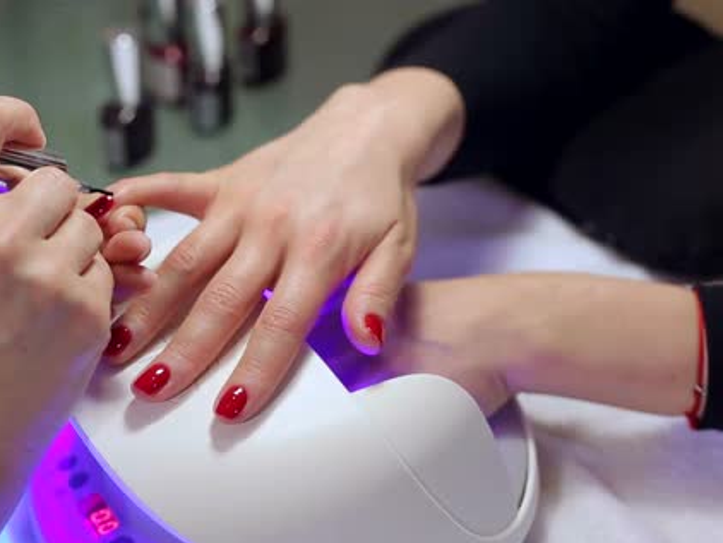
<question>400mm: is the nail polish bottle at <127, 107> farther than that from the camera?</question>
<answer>Yes.</answer>
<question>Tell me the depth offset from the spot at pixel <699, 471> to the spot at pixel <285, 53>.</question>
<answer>365mm.</answer>
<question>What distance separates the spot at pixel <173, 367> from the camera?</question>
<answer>485mm.</answer>
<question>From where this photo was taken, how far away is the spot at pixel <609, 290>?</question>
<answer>576mm.</answer>
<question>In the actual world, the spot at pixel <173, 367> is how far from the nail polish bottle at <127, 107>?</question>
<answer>388mm.</answer>
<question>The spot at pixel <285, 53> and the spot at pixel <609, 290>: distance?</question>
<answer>395mm.</answer>
